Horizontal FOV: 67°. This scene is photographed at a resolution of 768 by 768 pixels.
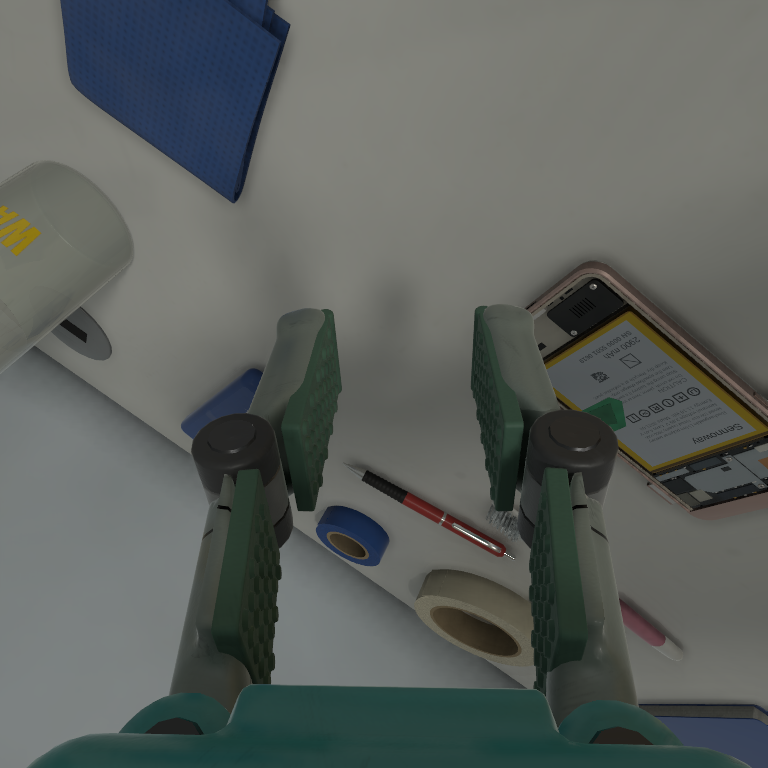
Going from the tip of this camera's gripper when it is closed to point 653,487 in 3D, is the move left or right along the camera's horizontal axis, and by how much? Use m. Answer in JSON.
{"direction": "right", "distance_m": 0.134}

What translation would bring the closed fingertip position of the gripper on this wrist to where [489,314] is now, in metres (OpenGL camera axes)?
(0.020, 0.016, 0.003)

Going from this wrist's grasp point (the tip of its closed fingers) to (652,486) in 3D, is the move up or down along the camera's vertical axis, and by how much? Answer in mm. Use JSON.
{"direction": "down", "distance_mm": 53}

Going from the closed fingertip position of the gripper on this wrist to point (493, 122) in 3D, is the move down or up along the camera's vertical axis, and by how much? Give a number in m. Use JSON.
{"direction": "up", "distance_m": 0.093}

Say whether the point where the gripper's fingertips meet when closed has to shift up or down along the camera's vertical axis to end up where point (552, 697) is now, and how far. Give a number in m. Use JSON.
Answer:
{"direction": "down", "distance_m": 0.041}

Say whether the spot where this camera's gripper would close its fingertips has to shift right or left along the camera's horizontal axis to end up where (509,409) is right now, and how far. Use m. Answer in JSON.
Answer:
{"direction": "right", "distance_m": 0.019}

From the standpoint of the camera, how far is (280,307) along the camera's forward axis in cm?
33.5

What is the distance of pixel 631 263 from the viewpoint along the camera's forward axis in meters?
0.22

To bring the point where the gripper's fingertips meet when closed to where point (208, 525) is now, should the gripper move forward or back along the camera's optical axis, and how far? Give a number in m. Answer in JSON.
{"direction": "back", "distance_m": 0.037}

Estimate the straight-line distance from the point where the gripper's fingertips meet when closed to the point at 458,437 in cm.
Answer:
22.1

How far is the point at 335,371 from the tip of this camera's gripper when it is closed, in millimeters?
19

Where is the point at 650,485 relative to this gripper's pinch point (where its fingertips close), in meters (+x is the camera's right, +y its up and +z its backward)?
(0.133, -0.053, -0.163)

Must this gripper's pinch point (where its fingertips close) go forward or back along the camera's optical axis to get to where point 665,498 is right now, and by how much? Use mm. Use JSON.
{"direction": "forward", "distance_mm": 166}

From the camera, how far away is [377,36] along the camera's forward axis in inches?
7.99

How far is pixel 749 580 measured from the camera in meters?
0.33

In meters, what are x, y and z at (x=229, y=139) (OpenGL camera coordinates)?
(-0.067, 0.107, -0.254)

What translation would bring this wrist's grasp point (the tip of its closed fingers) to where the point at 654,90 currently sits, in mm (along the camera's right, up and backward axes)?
(78, 90, -42)

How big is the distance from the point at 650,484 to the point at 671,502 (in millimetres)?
16
